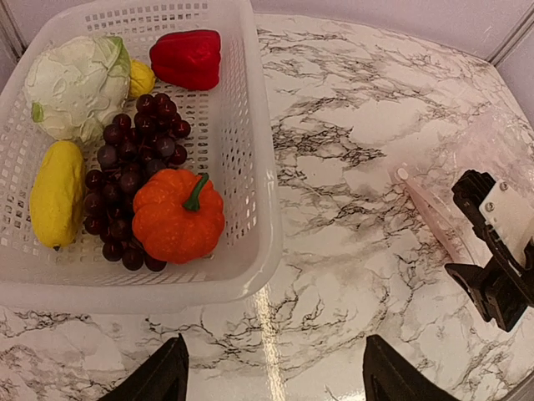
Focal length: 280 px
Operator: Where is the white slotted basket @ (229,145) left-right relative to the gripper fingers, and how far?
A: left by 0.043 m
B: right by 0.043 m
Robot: A
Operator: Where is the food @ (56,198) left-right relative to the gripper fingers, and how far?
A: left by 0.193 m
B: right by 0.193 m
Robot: A
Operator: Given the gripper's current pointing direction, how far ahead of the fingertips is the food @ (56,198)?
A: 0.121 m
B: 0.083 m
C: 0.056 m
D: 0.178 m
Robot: A
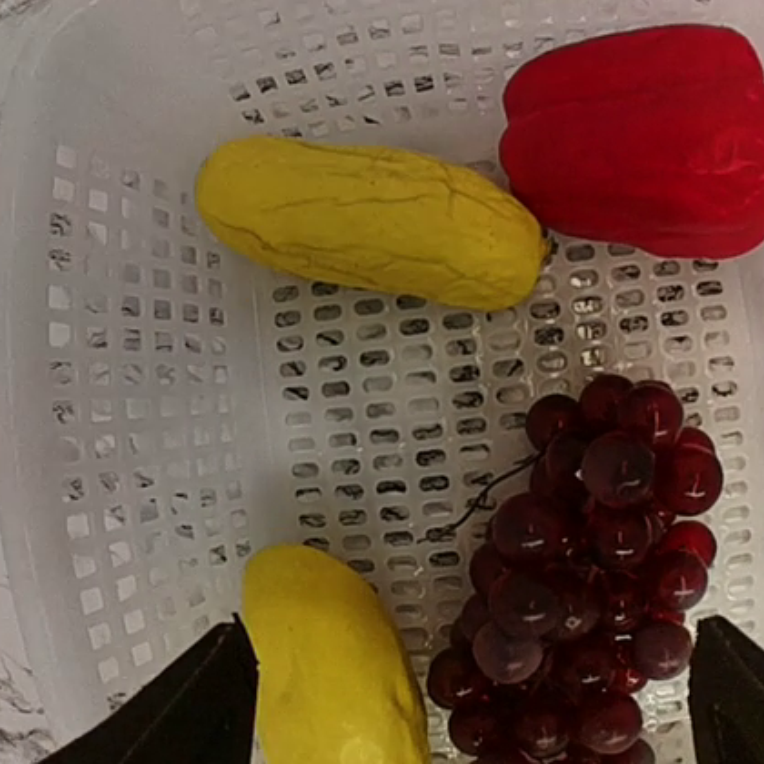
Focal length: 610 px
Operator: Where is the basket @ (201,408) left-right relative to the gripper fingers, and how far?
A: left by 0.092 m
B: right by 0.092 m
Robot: A
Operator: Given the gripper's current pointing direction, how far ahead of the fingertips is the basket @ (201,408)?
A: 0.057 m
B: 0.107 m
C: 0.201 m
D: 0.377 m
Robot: B
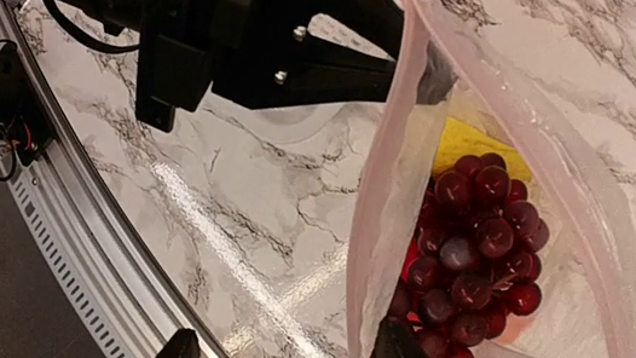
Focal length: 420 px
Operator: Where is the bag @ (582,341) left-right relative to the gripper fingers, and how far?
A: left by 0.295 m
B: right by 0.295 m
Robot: B
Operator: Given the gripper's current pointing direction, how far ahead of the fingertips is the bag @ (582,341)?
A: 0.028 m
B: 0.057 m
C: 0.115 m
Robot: C
